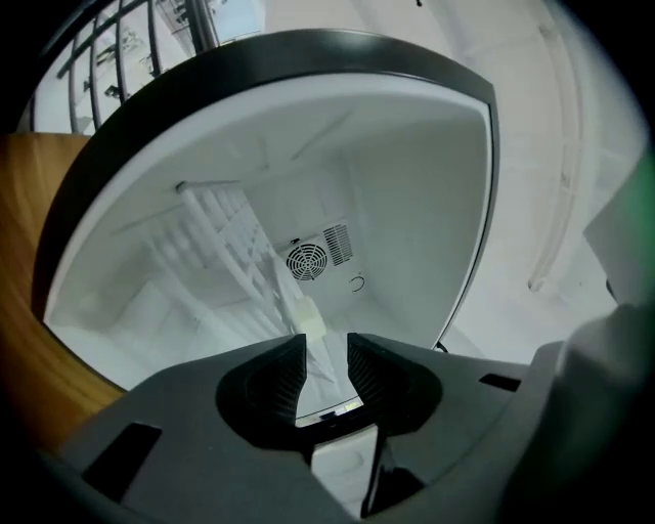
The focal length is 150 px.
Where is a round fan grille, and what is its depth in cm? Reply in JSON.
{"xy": [304, 262], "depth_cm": 28.6}
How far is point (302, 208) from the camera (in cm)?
24.3
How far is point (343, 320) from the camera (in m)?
0.36
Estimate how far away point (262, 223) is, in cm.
23.3
